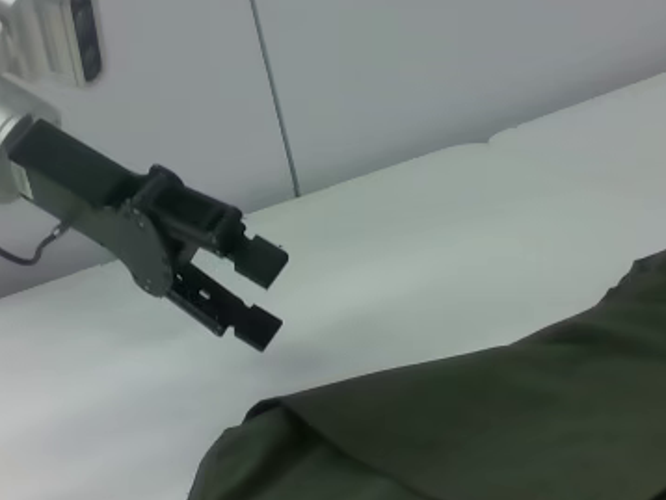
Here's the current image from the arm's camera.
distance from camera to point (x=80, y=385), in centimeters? 66.8
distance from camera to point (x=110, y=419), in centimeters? 61.7
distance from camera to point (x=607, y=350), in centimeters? 55.2
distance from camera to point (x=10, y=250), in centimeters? 86.4
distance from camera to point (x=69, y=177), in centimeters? 51.3
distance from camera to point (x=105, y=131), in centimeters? 86.0
